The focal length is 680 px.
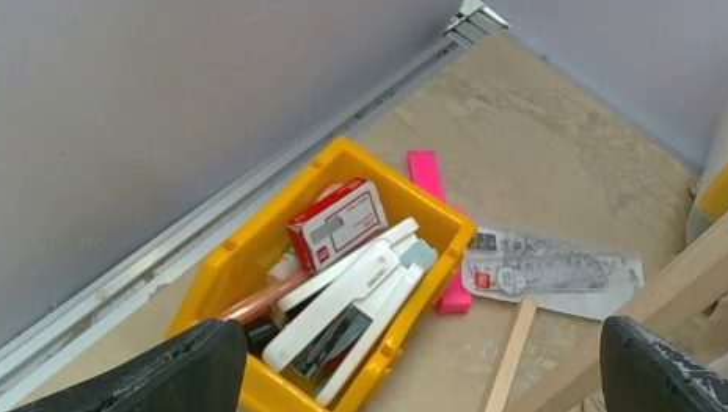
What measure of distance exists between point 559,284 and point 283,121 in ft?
0.90

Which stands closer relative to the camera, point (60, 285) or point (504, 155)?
point (60, 285)

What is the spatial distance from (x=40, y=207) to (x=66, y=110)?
6.8 cm

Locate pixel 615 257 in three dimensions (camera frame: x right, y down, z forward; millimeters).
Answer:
(227, 47, 582)

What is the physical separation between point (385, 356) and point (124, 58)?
0.744ft

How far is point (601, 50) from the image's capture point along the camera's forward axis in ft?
2.33

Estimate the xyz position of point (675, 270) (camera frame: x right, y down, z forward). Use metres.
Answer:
(0.119, 0.025, 0.245)

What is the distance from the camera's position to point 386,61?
0.70m

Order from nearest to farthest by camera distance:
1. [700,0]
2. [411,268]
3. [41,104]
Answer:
[41,104]
[411,268]
[700,0]

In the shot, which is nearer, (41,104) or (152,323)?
(41,104)

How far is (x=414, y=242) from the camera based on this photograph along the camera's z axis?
445 millimetres

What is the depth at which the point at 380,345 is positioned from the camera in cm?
39.8

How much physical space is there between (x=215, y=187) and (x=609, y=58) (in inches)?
17.16

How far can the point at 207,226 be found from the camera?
21.42 inches

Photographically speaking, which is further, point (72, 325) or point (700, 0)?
point (700, 0)

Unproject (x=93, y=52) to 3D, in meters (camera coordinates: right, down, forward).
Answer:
(-0.142, -0.082, 0.382)

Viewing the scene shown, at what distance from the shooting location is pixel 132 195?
19.14 inches

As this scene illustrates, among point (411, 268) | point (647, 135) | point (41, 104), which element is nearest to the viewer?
point (41, 104)

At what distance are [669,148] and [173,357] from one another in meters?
0.69

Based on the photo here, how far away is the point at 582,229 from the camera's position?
59.6 centimetres

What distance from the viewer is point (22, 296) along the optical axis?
0.46 m

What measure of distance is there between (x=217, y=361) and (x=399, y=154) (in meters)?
0.47

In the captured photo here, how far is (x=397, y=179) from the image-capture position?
47.7cm
